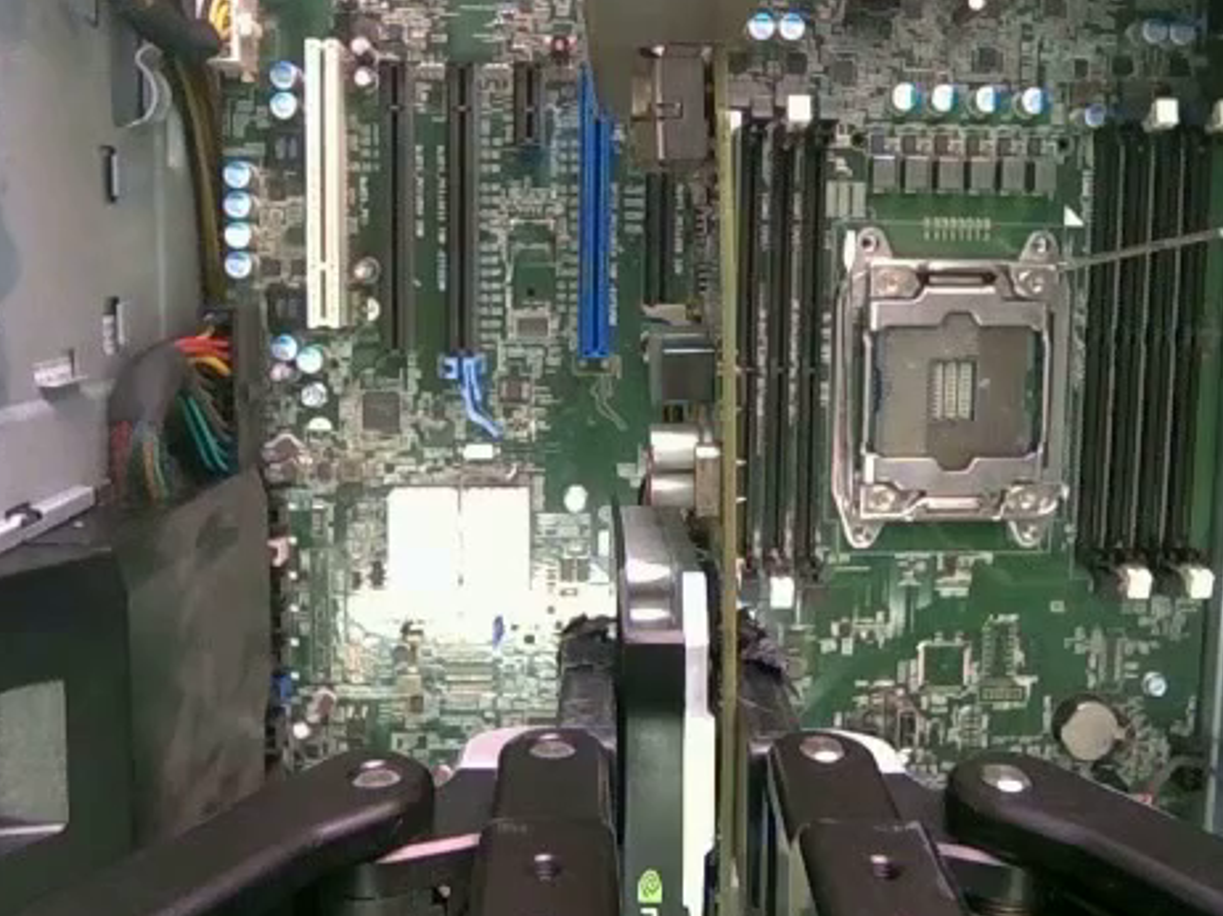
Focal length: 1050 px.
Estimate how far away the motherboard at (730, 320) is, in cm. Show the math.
Real size ≈ 30.5 cm
Edges: (266, 310), (1219, 331)
Size in pixels = √((1219 - 266)² + (331 - 310)²) = 953 px
Depth = focal length × real size / size in pixels = 1050 × 30.5 / 953 = 33.6 cm
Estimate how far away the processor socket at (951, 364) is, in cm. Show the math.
Real size ≈ 8.3 cm
Edges: (947, 520), (955, 260)
Size in pixels = √((955 - 947)² + (520 - 260)²) = 260 px
Depth = focal length × real size / size in pixels = 1050 × 8.3 / 260 = 33.5 cm
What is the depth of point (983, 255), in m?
0.333
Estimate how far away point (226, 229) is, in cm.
31.7
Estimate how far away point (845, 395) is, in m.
0.333
